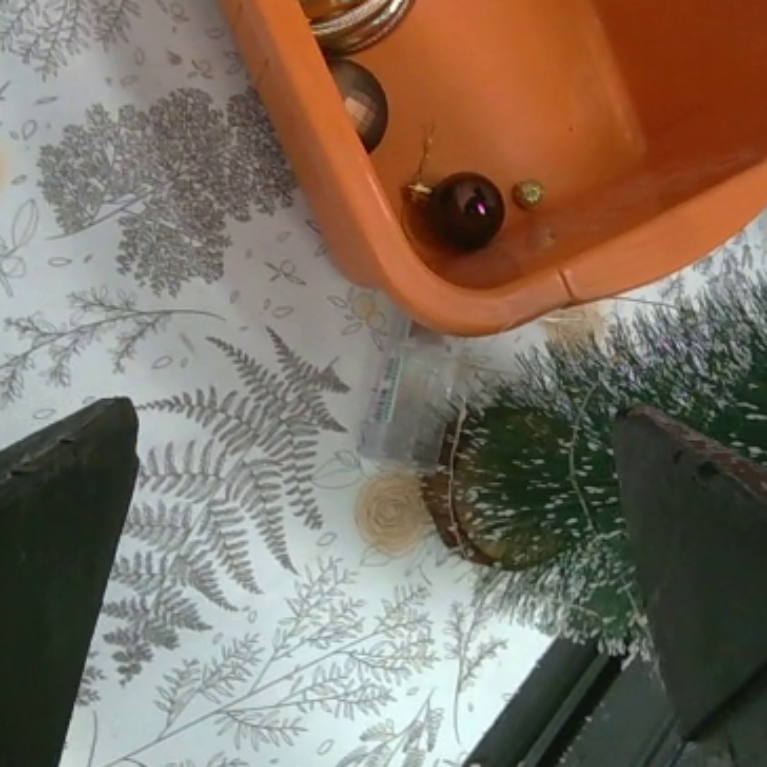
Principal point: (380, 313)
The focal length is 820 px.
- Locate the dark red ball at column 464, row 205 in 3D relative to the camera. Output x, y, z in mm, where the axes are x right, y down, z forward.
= (40, -51, 389)
